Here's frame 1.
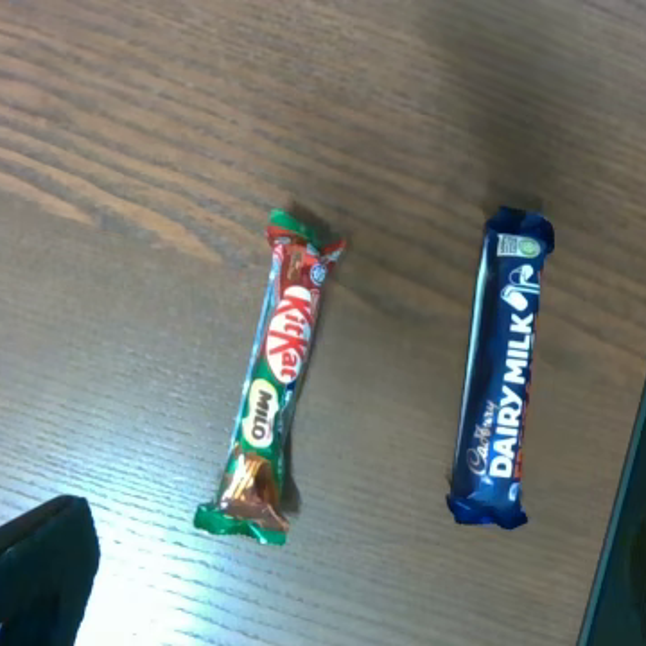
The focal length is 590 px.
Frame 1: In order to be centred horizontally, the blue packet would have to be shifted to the left.
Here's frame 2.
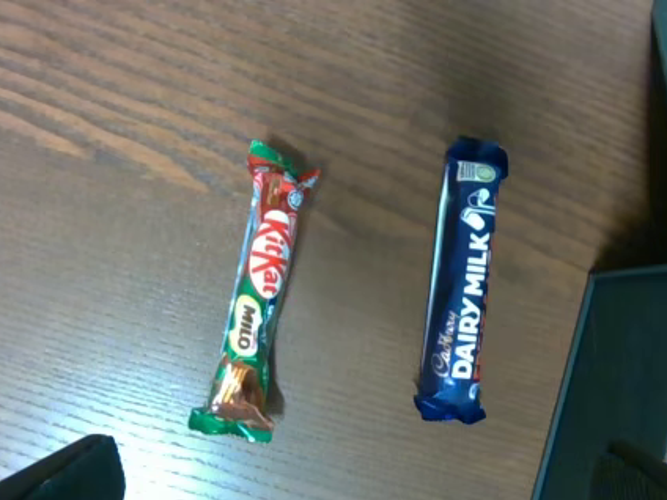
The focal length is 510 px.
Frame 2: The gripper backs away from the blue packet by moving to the left.
